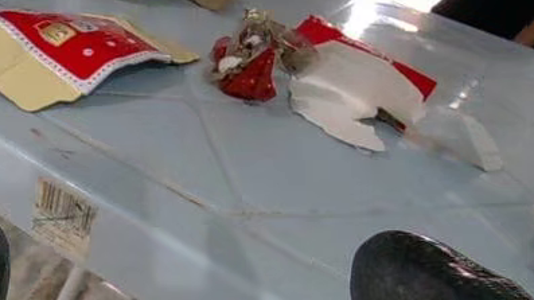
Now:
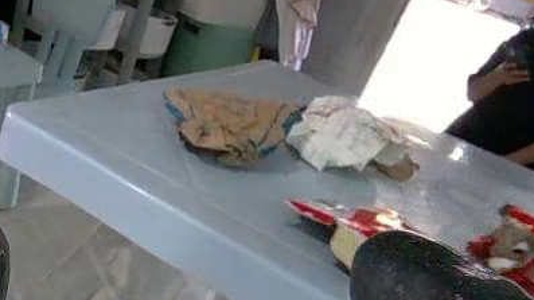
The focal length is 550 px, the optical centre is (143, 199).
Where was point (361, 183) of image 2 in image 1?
[142, 7]
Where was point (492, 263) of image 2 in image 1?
[223, 64]
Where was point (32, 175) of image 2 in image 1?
out of view
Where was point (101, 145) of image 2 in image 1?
out of view
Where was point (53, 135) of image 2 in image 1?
out of view
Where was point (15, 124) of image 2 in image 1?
out of view
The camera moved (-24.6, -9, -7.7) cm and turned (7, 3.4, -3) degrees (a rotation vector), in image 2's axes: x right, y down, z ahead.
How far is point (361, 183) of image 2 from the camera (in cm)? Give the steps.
Match in image 1: (142, 7)
Lens distortion: small
Without the rotation = (142, 7) rotated by (-7, -3.4, 3) degrees = (118, 79)
Parallax in x = 118 - 361 = -243 px
Pixels from centre = 118 - 143 = -25 px
Depth = (focal length * move right - pixels from centre * move ahead) / parallax = (550 * (-24.6) - (-25) * (-7.7)) / (-243) = (-13530 - 192.5) / (-243) = -13722.5 / (-243) = 56.5 cm
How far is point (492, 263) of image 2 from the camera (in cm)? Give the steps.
Match in image 1: (223, 64)
Lens distortion: small
Without the rotation = (223, 64) rotated by (-7, -3.4, 3) degrees = (194, 138)
Parallax in x = 194 - 492 = -298 px
Pixels from centre = 194 - 143 = 51 px
Depth = (focal length * move right - pixels from centre * move ahead) / parallax = (550 * (-24.6) - 51 * (-7.7)) / (-298) = (-13530 - (-392.7)) / (-298) = -13137.3 / (-298) = 44.1 cm
